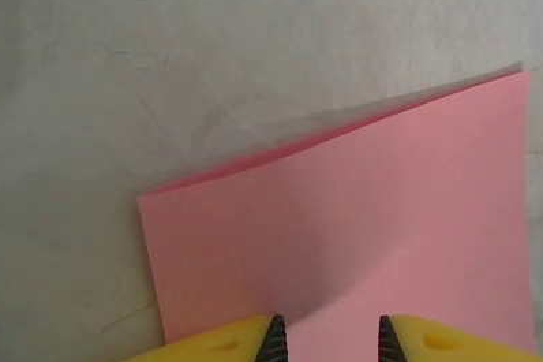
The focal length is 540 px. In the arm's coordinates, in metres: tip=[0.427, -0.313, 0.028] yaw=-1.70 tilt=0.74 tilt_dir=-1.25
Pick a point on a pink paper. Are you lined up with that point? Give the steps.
Pink paper: at (394, 212)
Going straight down, the gripper lands at: (309, 328)
Error right in the picture ~ 0.021 m
Error up in the picture ~ 0.019 m
Picture right, in the arm's axes = (cos(yaw), sin(yaw)) = (cos(-1.70), sin(-1.70)) = (-0.129, -0.992)
Picture up, in the arm's axes = (-sin(yaw), cos(yaw)) = (0.992, -0.129)
Move = error right * picture right + error up * picture up = 0.021 * (-0.129, -0.992) + 0.019 * (0.992, -0.129) = (0.016, -0.023) m
New position = tip + move = (0.427, -0.313) + (0.016, -0.023) = (0.443, -0.336) m
Distance to move = sqrt(0.016**2 + (-0.023)**2) = 0.028 m
Lined up (within 0.02 m)? 0.028 >= 0.02, so no
